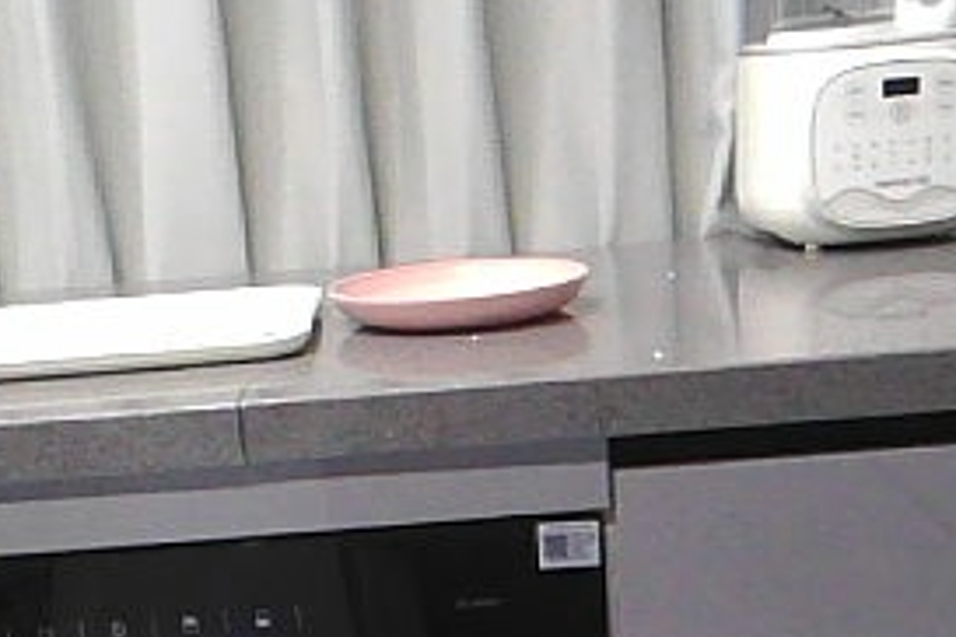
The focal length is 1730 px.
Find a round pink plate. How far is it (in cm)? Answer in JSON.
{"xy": [520, 299], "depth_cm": 124.6}
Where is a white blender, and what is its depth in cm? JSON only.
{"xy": [863, 89], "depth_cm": 143.3}
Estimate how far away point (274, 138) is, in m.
1.681
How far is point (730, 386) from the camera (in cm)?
106.6
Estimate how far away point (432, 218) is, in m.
1.698
